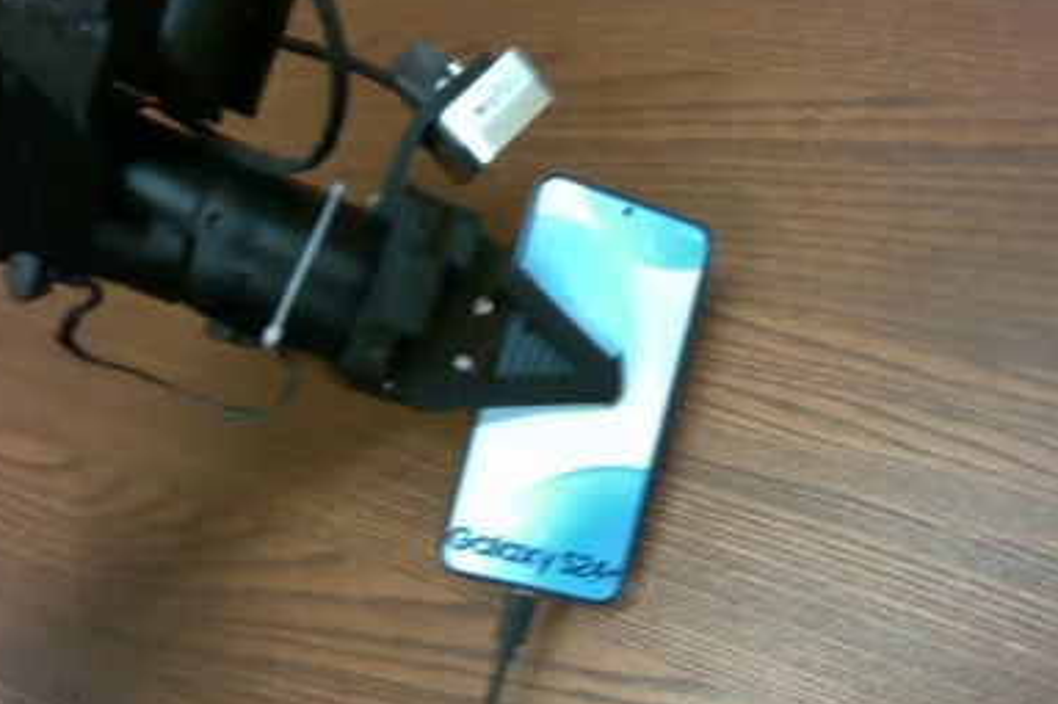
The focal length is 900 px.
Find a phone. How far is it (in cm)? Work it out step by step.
Pixel: (562, 459)
Edge pixels: (528, 587), (628, 200)
Size in pixels = √((628 − 528)² + (587 − 200)²) = 400 px
Actual size ≈ 16.3 cm
Depth = focal length × actual size / size in pixels = 900 × 16.3 / 400 = 36.7 cm
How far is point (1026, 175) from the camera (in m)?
0.388
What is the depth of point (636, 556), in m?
0.390
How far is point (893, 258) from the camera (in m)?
0.394
